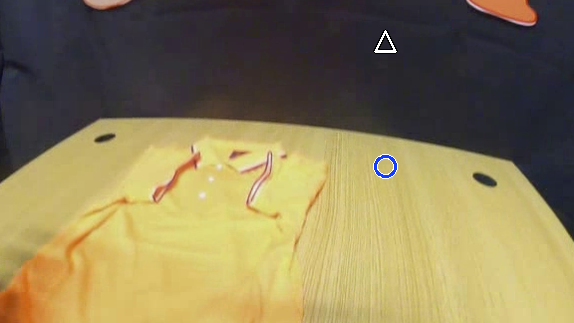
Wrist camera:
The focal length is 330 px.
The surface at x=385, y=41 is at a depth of 57.1 cm.
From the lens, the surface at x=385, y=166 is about 55.2 cm away.
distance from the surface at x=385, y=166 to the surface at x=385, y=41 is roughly 28.1 cm
